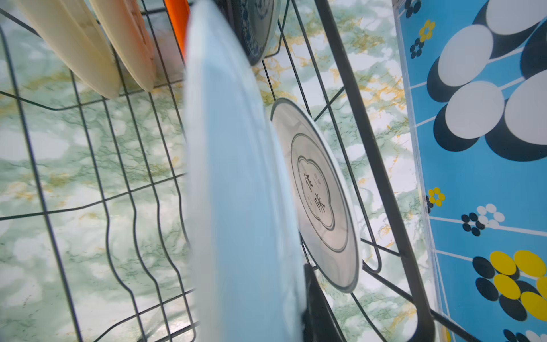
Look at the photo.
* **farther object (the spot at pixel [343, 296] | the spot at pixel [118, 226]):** The spot at pixel [343, 296]
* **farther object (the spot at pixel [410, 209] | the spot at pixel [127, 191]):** The spot at pixel [410, 209]
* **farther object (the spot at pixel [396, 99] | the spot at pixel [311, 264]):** The spot at pixel [396, 99]
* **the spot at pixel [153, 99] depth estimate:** 27.0 centimetres
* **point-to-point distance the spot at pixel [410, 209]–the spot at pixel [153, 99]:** 43.0 centimetres
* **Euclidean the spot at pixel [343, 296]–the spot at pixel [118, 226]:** 32.6 centimetres
